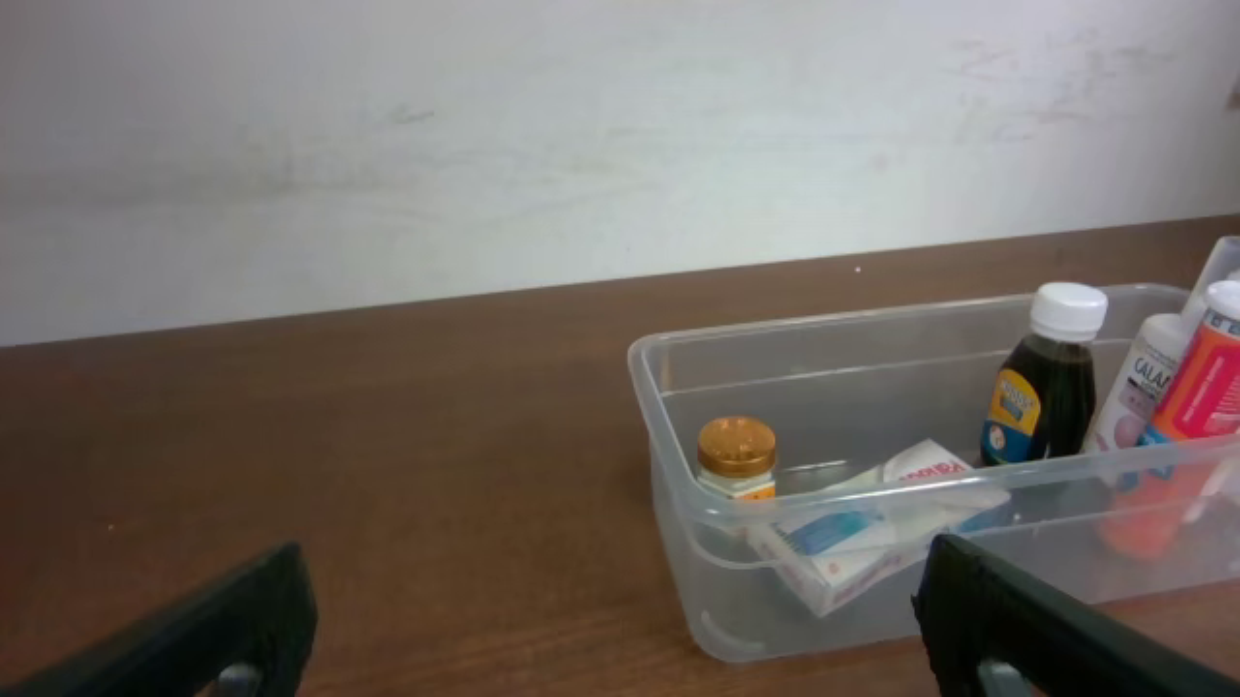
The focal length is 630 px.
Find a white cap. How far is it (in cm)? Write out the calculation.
Pixel: (1070, 303)
Opposite edges: (1063, 339), (1074, 284)
Span in the image = sqrt((1074 - 1063)^2 + (339 - 284)^2) = 56 px
Physical span ≈ 2.9 cm
Depth = focal length * physical span / span in the image = 630 * 2.9 / 56 = 32.6 cm
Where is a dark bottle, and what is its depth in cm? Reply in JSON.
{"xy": [1043, 399], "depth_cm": 32.3}
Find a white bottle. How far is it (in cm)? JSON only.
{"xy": [1151, 364], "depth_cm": 31.9}
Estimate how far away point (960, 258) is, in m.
0.672
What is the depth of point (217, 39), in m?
0.489
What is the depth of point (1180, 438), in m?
0.271
